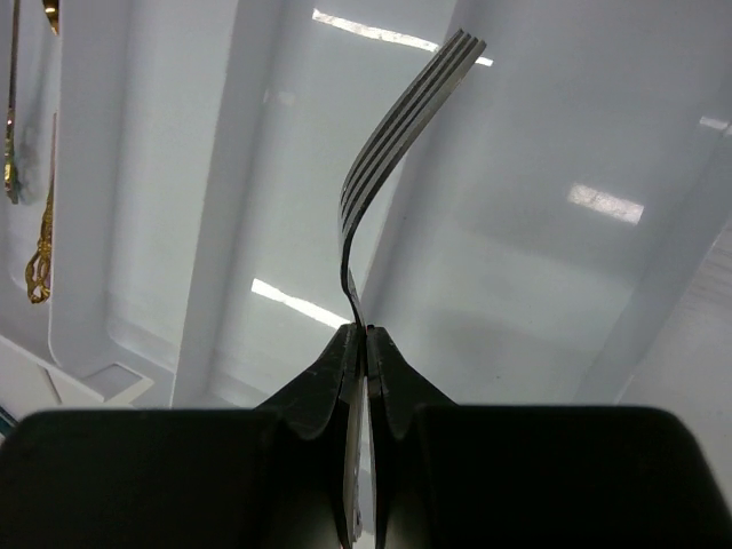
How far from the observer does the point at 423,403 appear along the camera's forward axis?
8.2cm

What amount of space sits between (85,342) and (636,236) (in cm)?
29.0

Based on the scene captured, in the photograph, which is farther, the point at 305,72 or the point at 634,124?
the point at 305,72

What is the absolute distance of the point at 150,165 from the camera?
9.29 inches

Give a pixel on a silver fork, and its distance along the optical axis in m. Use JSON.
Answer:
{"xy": [395, 137], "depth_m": 0.114}

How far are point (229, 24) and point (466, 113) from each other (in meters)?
0.114

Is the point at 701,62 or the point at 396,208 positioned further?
the point at 396,208

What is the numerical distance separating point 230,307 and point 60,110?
121mm

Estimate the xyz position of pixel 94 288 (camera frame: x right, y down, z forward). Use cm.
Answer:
(-15.7, 0.9, 26.2)

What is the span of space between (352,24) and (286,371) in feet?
0.562

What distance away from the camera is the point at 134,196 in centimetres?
24.5

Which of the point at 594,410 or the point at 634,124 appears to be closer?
the point at 594,410

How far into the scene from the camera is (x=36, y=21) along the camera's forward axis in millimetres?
231

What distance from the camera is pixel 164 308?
26.1cm

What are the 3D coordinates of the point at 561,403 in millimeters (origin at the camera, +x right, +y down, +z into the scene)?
(89, 58, 199)

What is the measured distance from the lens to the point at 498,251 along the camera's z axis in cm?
19.0

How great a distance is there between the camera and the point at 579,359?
0.192 meters

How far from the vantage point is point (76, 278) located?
0.808 feet
